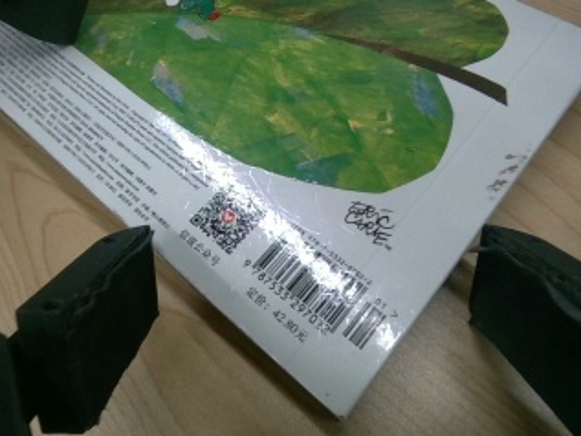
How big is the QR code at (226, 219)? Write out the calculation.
Real span ≈ 1.0 cm
Edge pixels: (211, 237), (242, 201)
Apparent span = √((242 − 211)² + (237 − 201)²) = 48 px
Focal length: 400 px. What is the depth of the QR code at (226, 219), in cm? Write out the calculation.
Distance = focal length × real span ÷ apparent span = 400 × 1.0 ÷ 48 = 8.3 cm
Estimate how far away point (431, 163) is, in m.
0.087
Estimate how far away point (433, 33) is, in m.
0.102
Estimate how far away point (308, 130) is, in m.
0.094
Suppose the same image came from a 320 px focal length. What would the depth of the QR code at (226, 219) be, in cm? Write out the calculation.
Distance = focal length × real span ÷ apparent span = 320 × 1.0 ÷ 48 = 6.7 cm
